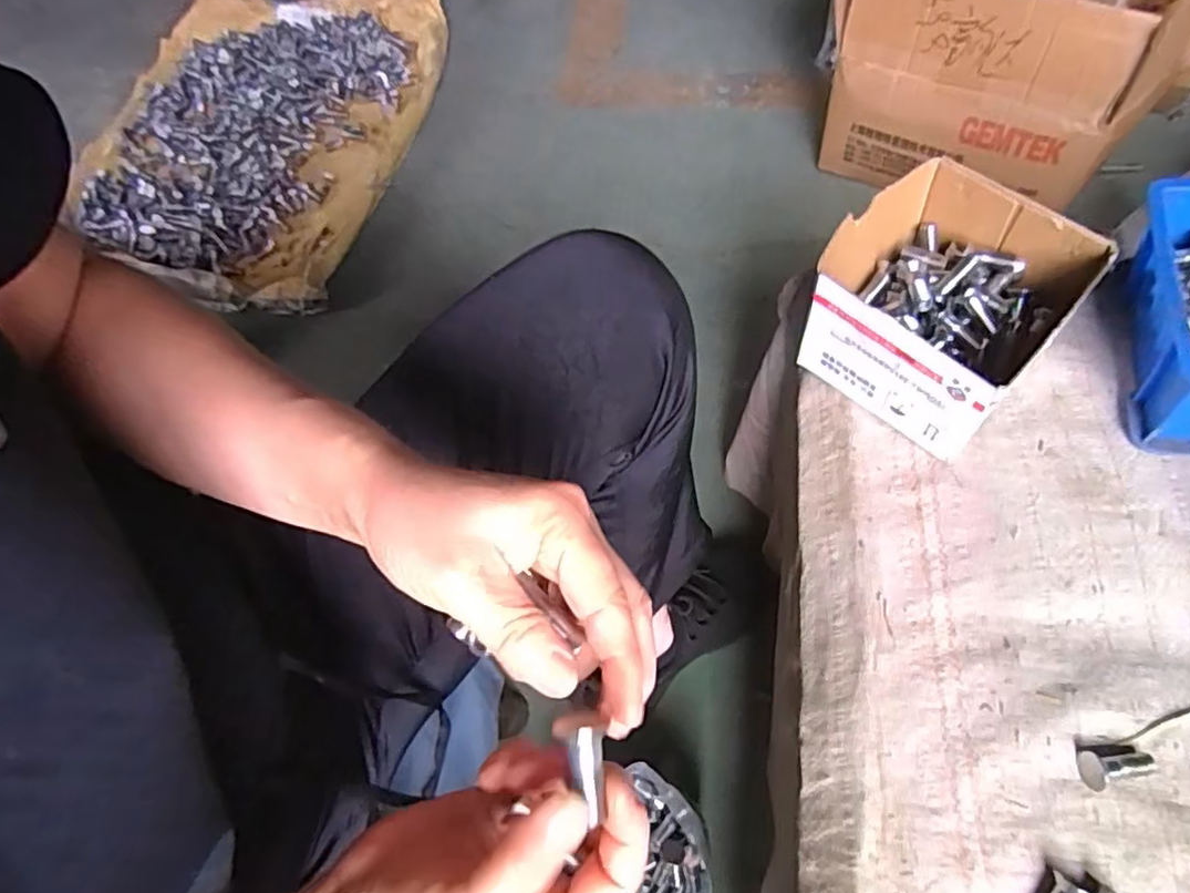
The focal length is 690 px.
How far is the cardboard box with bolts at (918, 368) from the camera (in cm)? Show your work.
Opposite edges: (1015, 191), (869, 413)
Real size ≈ 17.8 cm
Apparent size = √((1015 − 869)² + (413 − 191)²) = 266 px
Distance from the camera = focal length × real size / apparent size = 690 × 17.8 / 266 = 46.2 cm
